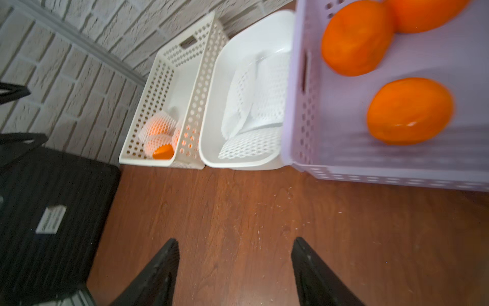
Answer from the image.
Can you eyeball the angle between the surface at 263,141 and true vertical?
72°.
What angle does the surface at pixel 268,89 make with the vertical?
85°.
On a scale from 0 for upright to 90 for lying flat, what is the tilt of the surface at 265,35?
24°.
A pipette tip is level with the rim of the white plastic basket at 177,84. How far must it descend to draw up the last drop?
7.1 centimeters.
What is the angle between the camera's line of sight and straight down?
39°.
